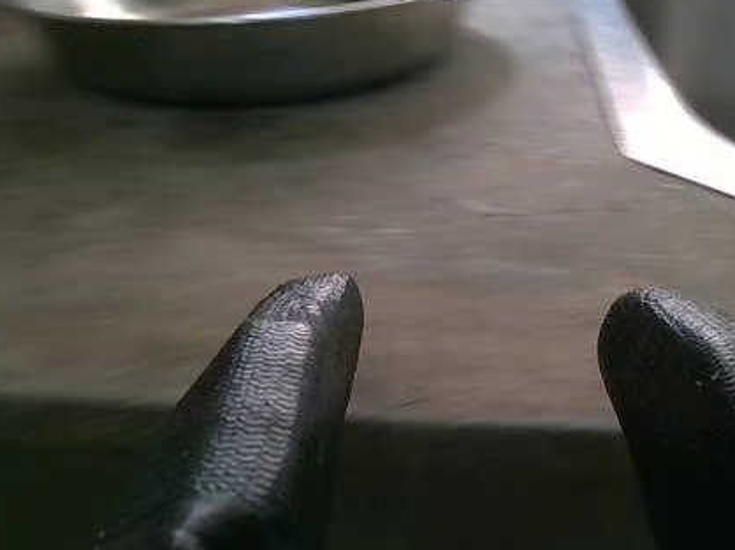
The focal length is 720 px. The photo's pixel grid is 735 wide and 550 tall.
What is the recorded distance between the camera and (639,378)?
9.2 cm

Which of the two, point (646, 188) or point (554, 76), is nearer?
point (646, 188)

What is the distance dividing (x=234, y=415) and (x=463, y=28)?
28.3 cm

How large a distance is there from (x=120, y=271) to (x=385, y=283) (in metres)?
0.058

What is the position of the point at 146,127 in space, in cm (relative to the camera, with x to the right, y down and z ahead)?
(-6.9, -4.7, 22.9)

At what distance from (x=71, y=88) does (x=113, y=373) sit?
170 millimetres

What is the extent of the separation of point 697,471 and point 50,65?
288mm

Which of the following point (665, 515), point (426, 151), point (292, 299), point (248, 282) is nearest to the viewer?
point (665, 515)

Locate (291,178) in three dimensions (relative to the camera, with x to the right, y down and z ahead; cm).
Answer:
(-2.0, -2.6, 19.4)

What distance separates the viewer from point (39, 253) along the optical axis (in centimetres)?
16.8

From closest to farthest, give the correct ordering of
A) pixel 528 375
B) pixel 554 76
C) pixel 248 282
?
pixel 528 375
pixel 248 282
pixel 554 76

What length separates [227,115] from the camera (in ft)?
0.771

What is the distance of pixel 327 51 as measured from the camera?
0.224 metres

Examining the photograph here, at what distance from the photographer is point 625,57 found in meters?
0.275

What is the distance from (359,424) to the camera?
119 millimetres

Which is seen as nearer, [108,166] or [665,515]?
[665,515]

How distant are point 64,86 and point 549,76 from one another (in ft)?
0.587

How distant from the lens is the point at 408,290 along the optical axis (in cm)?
14.8

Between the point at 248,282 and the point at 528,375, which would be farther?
the point at 248,282

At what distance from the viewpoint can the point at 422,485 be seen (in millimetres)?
124

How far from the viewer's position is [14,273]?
0.530 ft

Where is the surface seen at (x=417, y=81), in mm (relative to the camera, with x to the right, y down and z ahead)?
(18, -71, 259)

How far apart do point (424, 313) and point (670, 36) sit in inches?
17.19
